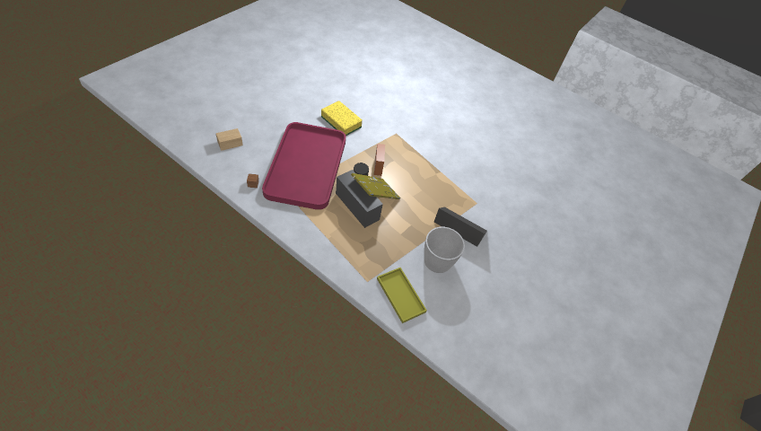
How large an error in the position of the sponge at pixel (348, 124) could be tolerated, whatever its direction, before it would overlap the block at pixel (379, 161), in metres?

0.117 m.

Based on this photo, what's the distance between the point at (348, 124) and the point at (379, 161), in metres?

0.186 m.

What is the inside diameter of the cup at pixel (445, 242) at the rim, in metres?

0.086 m.

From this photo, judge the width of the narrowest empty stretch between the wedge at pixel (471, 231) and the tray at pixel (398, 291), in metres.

0.176 m.

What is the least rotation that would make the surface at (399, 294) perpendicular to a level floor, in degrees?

90°.

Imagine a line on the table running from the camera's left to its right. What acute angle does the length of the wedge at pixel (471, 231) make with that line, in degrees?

33°.

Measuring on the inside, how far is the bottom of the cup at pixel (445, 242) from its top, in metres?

0.078 m.

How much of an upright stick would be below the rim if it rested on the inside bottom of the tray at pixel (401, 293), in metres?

0.009 m.

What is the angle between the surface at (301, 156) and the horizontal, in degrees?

0°.

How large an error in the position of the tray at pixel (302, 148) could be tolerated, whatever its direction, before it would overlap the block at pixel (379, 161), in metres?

0.092 m.

